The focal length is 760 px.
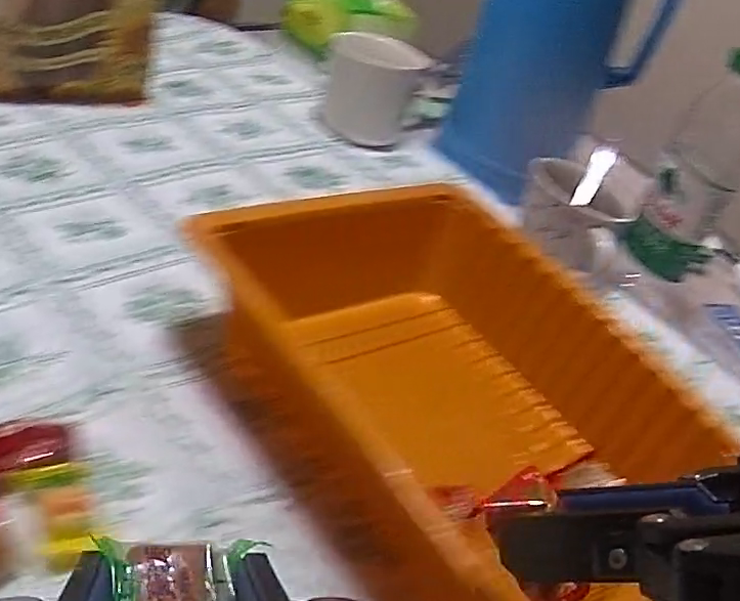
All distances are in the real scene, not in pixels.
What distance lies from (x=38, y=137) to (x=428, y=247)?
0.984 ft

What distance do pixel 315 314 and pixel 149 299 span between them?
0.319 ft

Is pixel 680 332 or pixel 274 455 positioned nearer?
pixel 274 455

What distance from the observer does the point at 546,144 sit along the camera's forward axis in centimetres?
66.2

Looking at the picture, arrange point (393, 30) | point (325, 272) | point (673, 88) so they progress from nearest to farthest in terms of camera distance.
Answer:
point (325, 272)
point (393, 30)
point (673, 88)

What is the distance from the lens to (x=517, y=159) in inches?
26.25

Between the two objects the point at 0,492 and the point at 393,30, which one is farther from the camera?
the point at 393,30

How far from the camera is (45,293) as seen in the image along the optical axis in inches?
15.50

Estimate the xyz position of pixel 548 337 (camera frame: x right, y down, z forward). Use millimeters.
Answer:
(109, 20, 456)

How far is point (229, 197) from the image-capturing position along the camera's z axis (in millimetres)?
534

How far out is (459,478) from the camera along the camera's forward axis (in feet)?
1.257

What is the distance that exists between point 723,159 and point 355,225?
29.7 cm

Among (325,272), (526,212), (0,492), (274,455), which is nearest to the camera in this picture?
(0,492)

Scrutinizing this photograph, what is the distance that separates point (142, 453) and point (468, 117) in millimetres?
461

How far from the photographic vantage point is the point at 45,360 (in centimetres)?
35.5

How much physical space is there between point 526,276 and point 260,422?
0.194 metres

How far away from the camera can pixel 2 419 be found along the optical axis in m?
0.317

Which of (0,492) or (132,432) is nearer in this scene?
(0,492)

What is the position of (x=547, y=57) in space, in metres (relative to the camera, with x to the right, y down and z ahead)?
(0.158, -0.205, 0.621)

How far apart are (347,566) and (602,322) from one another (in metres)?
0.212

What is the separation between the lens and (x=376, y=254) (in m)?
0.467

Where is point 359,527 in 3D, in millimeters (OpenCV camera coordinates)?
(-2, 102, 337)

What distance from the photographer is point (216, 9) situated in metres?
1.387
